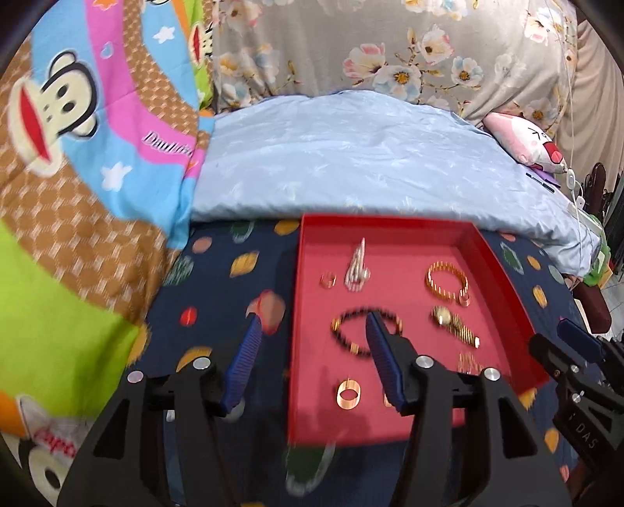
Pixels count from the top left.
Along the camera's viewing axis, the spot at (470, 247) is 28.3cm out.
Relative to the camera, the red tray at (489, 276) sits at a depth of 23.9cm.
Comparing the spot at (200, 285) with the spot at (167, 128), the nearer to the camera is the spot at (200, 285).
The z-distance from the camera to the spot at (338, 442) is 14.8cm.
